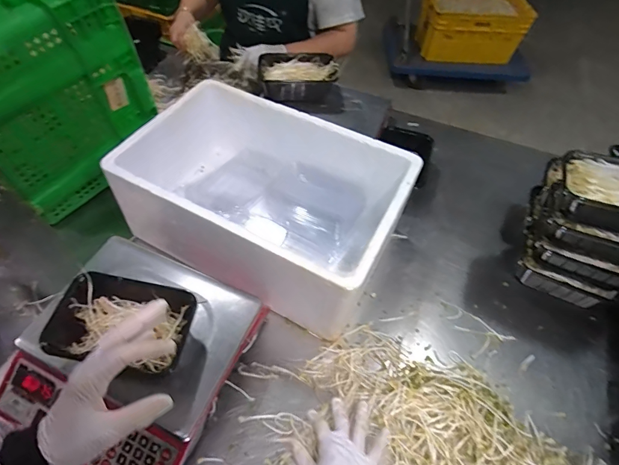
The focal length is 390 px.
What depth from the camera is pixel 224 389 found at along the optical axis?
617 mm

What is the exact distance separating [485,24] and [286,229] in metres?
2.349

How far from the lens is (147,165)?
0.738 m

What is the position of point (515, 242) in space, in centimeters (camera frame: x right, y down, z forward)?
(43.1, 2.1, 84.4)

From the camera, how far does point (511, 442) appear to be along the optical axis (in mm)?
595

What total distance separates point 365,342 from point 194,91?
0.585 meters

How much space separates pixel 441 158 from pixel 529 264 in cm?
36.8

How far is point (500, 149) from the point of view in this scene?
3.406ft

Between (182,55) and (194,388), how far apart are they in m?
0.944

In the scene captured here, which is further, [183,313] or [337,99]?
[337,99]

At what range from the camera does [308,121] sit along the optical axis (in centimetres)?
76.4

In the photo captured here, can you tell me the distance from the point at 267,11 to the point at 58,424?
1095 mm

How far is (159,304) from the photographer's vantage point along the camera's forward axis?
0.366 meters

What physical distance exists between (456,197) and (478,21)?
2046 mm

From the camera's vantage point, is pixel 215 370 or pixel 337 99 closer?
pixel 215 370

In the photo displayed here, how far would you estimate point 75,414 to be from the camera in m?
0.310

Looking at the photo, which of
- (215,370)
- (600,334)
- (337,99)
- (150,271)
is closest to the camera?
(215,370)

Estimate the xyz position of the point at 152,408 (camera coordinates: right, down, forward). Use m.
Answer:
(-0.139, 0.155, 0.331)

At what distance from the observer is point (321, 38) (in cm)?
108.5

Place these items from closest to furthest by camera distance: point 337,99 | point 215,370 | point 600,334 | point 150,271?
point 215,370, point 150,271, point 600,334, point 337,99

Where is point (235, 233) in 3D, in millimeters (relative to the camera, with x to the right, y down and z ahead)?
(-115, 2, 585)

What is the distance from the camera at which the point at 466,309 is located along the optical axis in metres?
0.747

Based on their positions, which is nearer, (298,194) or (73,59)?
(73,59)
